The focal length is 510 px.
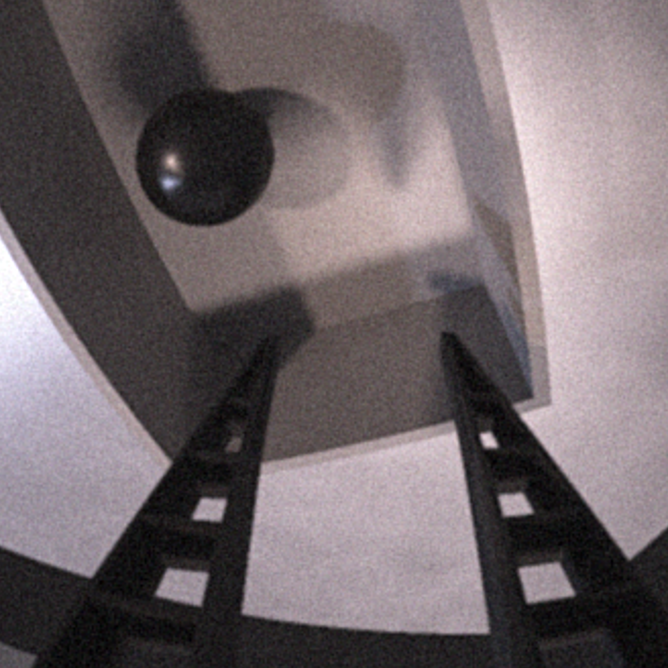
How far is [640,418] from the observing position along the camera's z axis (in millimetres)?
249

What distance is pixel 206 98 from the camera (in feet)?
0.415

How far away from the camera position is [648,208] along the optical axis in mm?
176

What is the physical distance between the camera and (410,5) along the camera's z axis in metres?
0.134

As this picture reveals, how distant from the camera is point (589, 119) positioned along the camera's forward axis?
0.156 m

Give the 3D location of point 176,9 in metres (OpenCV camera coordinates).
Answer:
(-0.052, -0.102, 0.135)

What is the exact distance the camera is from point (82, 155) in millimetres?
147

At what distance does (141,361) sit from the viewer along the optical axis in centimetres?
16.0

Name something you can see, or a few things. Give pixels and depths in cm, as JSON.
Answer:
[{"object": "bin", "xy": [269, 1], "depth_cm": 13.4}, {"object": "ball", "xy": [204, 157], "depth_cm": 12.5}]

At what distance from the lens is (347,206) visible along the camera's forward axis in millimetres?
177

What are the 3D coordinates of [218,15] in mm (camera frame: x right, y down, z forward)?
(-38, -100, 137)
